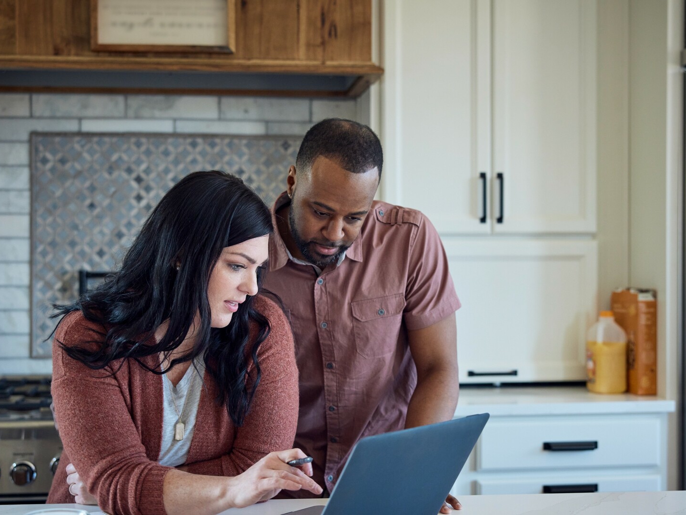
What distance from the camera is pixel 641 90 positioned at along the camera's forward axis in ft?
8.08

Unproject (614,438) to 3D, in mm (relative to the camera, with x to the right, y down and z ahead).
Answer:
(880, 587, 2317)

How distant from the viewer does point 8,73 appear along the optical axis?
266cm

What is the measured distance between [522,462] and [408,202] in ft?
3.03

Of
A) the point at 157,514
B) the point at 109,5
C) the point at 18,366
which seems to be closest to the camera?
the point at 157,514

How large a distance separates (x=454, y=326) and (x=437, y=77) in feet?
3.46

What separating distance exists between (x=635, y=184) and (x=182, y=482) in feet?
6.50

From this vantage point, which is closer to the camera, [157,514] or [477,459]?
[157,514]

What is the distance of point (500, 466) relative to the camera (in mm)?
2284

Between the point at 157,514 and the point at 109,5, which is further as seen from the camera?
the point at 109,5

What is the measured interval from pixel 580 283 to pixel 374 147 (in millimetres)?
1345

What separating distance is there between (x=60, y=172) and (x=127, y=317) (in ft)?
5.37

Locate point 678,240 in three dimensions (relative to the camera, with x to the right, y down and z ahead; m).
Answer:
(1.08, -0.05, 2.31)

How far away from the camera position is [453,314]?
1.73 m

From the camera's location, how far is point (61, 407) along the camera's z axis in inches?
47.4

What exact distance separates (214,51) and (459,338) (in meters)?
1.27

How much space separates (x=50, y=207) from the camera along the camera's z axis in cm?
270

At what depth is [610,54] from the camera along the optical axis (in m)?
2.53

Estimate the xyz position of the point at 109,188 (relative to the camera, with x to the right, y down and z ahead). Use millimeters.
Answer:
(-896, -265, 2734)

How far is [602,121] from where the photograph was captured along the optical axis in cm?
255

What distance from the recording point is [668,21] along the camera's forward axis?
7.53 ft

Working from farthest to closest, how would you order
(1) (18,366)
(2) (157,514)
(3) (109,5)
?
(1) (18,366) → (3) (109,5) → (2) (157,514)

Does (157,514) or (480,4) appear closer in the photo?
(157,514)
